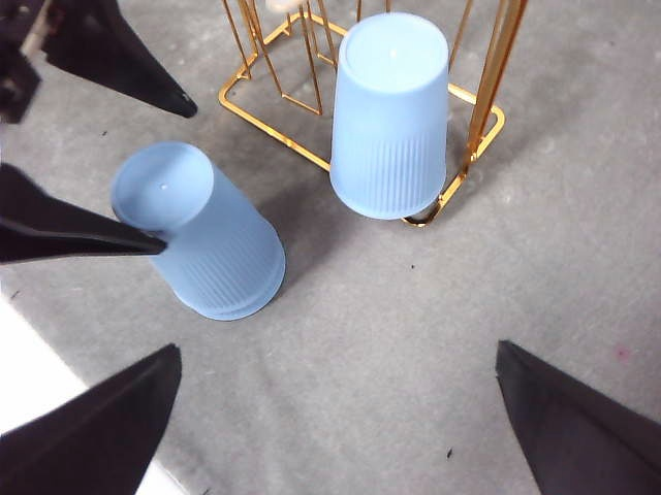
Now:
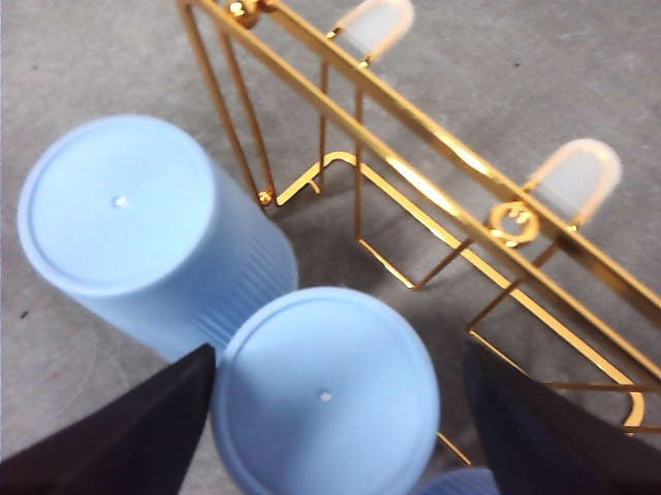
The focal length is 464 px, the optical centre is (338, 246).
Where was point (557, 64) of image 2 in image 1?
out of view
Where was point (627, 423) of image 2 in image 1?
[491, 126]
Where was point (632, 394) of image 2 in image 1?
[493, 111]
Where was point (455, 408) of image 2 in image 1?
hidden
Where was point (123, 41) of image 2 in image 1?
out of view
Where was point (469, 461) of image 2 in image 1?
hidden
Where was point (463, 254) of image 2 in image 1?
hidden
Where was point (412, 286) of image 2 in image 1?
hidden
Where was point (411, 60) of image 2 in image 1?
out of view
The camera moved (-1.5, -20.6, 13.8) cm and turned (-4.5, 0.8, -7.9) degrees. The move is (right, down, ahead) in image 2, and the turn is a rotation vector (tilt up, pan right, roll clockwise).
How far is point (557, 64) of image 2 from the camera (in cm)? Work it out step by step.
In image 1: out of view, so can't triangulate
Depth ≈ 31.9 cm
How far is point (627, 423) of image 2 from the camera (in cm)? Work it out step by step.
In image 1: (491, 126)
Lens distortion: small
Without the rotation = (491, 126) rotated by (4.5, -0.8, 7.9) degrees = (505, 109)
Parallax in y = 109 - 423 = -314 px
Pixels from centre = 109 - 246 = -137 px
Depth = (focal length · move down - pixels from centre · move ahead) / parallax = (464 · (-20.6) - (-137) · 13.8) / (-314) = (-9558.4 - (-1890.6)) / (-314) = -7667.8 / (-314) = 24.4 cm
